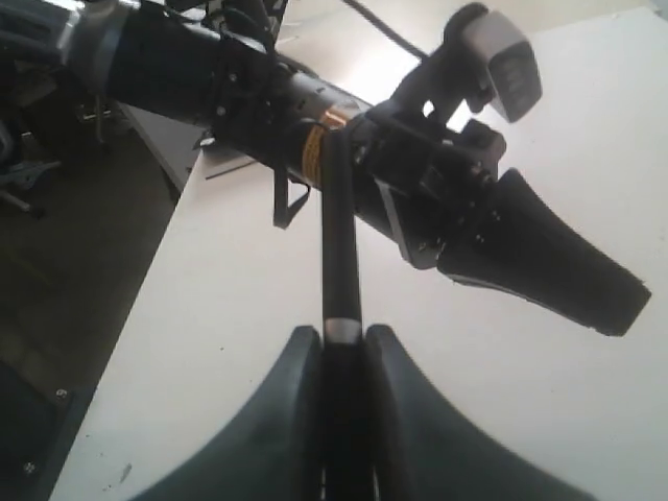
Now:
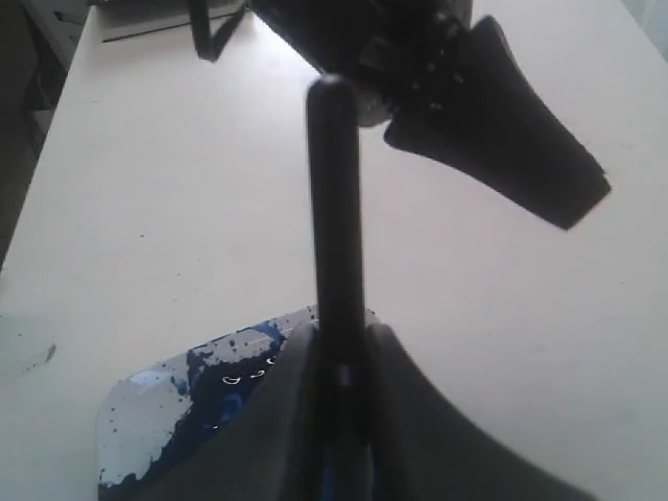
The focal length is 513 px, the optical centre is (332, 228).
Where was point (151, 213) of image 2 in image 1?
[232, 325]
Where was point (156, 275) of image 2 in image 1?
[230, 387]
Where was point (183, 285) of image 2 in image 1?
hidden
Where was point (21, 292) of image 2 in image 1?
[109, 411]
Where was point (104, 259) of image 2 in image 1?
[185, 374]
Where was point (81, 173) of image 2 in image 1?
[175, 293]
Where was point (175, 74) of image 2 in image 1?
[264, 197]
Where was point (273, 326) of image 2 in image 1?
hidden
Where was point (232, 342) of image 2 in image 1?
hidden
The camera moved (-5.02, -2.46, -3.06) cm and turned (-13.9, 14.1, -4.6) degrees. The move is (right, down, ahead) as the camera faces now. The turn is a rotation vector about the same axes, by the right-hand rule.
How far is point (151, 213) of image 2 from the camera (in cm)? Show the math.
Same point in image 1: (232, 325)
Lens distortion: small
With the camera's turn undone = (232, 325) rotated by (13.9, -14.1, 4.6) degrees = (90, 187)
Disparity in x = 90 - 151 = -61 px
Pixels from centre = 90 - 332 = -242 px
Depth = (focal length * move right - pixels from centre * move ahead) / disparity = (513 * (-5.02) - (-242) * (-3.06)) / (-61) = (-2575.26 - 740.52) / (-61) = -3315.78 / (-61) = 54.4 cm
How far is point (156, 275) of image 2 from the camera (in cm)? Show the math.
Same point in image 1: (230, 387)
Lens distortion: small
With the camera's turn undone = (230, 387) rotated by (13.9, -14.1, 4.6) degrees = (88, 251)
Disparity in x = 88 - 156 = -68 px
Pixels from centre = 88 - 332 = -244 px
Depth = (focal length * move right - pixels from centre * move ahead) / disparity = (513 * (-5.02) - (-244) * (-3.06)) / (-68) = (-2575.26 - 746.64) / (-68) = -3321.9 / (-68) = 48.9 cm
